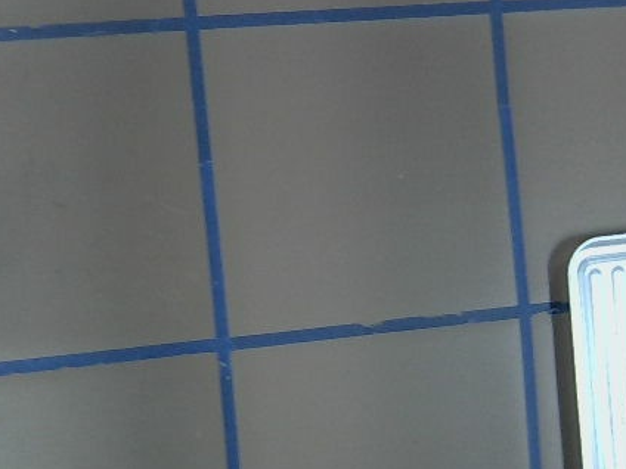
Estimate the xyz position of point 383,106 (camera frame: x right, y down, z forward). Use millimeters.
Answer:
(53, -98, 539)

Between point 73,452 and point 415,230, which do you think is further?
point 415,230

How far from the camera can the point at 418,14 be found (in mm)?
546

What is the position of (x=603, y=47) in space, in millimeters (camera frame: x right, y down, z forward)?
(231, -149, 574)

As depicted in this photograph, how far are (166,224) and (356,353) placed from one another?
175 mm

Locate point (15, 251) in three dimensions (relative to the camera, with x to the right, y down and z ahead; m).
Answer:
(-0.215, 0.012, 0.484)

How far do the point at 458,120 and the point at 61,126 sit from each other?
301 millimetres

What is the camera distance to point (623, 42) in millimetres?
577

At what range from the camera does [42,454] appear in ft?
1.583

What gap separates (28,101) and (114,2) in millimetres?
95

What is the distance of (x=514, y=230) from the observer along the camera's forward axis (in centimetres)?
55.6

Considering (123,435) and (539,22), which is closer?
(123,435)

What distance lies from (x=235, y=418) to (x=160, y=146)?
21.1 cm

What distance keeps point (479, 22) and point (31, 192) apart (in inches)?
14.34

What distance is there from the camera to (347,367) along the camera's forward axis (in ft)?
1.729

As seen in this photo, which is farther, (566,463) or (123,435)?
(566,463)

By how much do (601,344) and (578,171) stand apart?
140 millimetres

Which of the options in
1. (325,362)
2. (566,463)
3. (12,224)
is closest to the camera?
(12,224)

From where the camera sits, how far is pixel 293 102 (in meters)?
0.525

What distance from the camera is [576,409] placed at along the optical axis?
560mm

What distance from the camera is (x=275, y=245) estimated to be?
51.9 centimetres

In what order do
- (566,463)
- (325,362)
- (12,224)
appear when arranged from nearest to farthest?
(12,224), (325,362), (566,463)

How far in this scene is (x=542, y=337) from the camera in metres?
0.557
